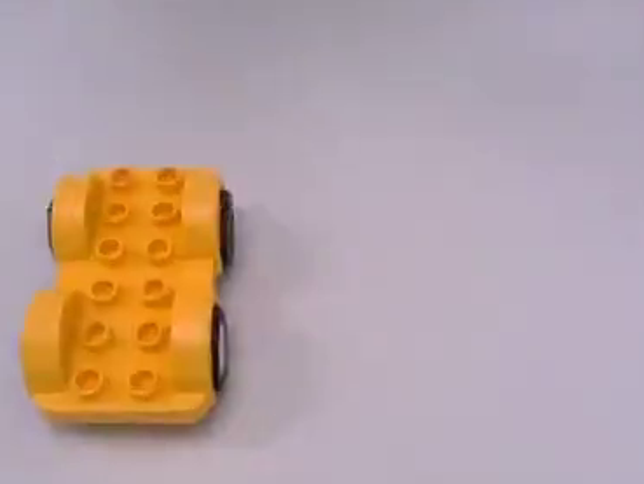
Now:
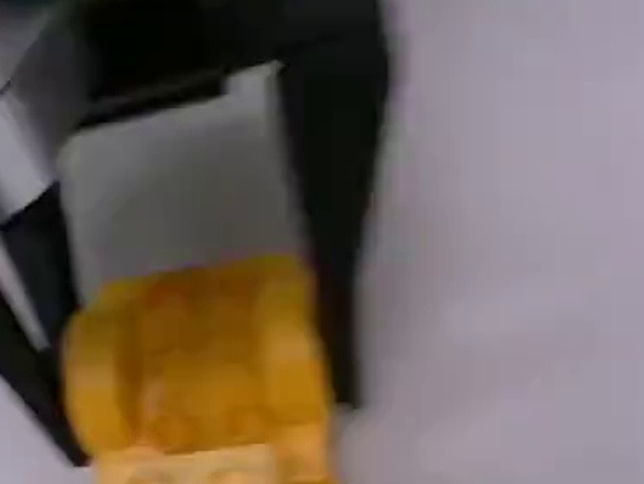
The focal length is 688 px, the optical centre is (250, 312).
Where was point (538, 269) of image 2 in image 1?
[367, 208]
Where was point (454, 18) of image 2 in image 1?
[335, 70]
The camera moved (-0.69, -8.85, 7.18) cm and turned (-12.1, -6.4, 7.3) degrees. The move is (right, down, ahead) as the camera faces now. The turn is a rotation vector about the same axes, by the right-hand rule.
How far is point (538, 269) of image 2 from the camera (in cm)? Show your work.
Match in image 1: (367, 208)
Lens distortion: small
With the camera's turn undone = (367, 208) rotated by (12.1, 6.4, -7.3) degrees = (432, 27)
Shift in y = 27 - 269 = -242 px
Pixels from centre = 27 - 312 = -285 px
Depth = (focal length * move down - pixels from centre * move ahead) / shift = (688 * (-8.85) - (-285) * 7.18) / (-242) = (-6088.8 - (-2046.3)) / (-242) = -4042.5 / (-242) = 16.7 cm
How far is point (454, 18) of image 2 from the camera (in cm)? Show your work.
Match in image 1: (335, 70)
Lens distortion: small
With the camera's turn undone = (335, 70) rotated by (12.1, 6.4, -7.3) degrees = (382, -132)
Shift in y = -132 - 18 = -150 px
Pixels from centre = -132 - 312 = -444 px
Depth = (focal length * move down - pixels from centre * move ahead) / shift = (688 * (-8.85) - (-444) * 7.18) / (-150) = (-6088.8 - (-3187.92)) / (-150) = -2900.88 / (-150) = 19.3 cm
